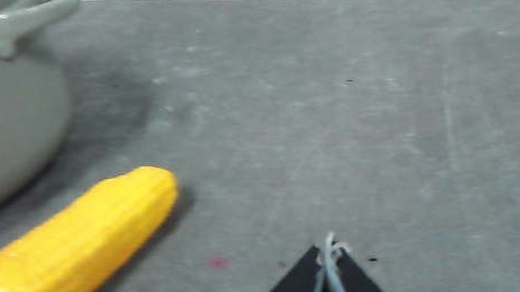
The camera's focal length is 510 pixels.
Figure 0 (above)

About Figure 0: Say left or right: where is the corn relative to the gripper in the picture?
left
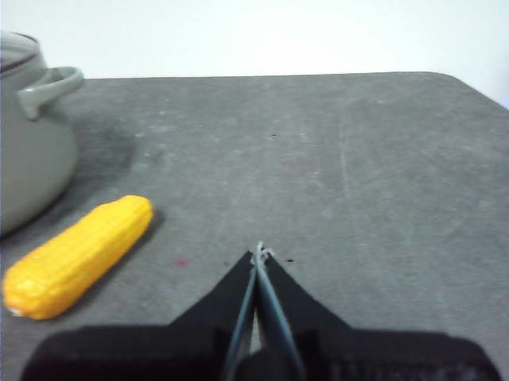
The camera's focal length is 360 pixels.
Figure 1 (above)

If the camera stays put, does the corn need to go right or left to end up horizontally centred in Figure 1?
right
